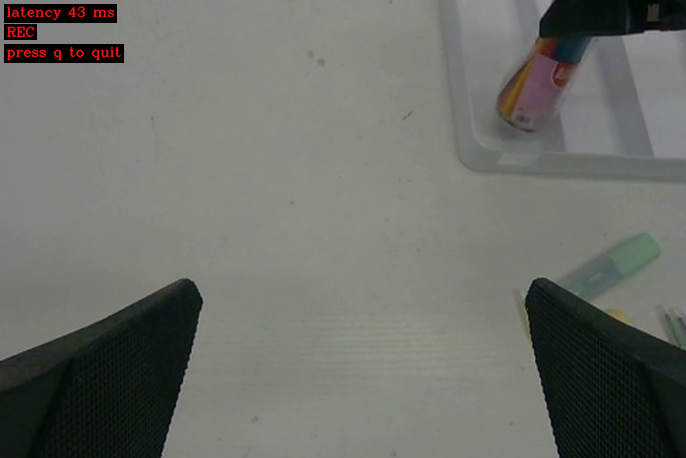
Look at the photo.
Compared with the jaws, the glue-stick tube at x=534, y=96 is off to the right.
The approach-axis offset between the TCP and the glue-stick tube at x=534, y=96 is 10 inches.
